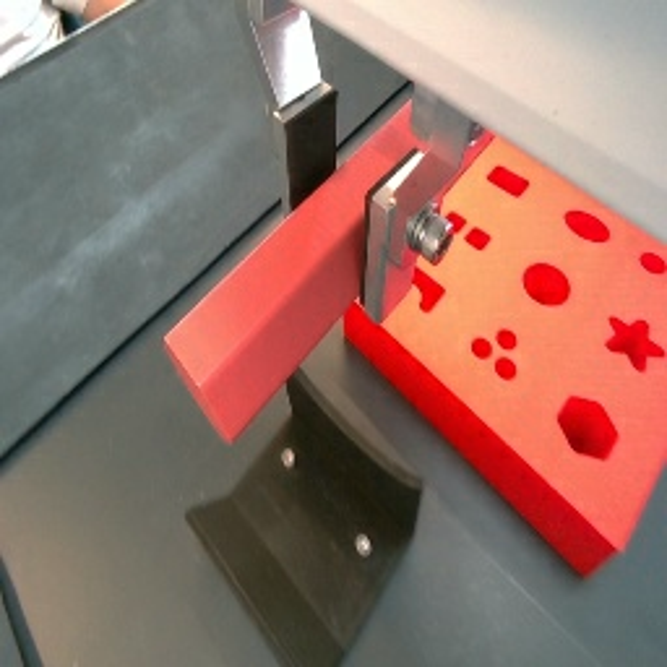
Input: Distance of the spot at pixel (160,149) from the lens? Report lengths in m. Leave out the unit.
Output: 0.417
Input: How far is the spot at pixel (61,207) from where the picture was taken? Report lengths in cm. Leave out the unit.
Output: 37.6
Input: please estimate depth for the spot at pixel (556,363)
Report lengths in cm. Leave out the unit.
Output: 28.9
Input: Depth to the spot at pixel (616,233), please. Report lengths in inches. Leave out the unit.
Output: 13.5
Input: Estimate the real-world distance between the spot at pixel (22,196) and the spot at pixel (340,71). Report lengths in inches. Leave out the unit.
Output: 14.5
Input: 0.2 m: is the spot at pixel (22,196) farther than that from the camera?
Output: Yes.
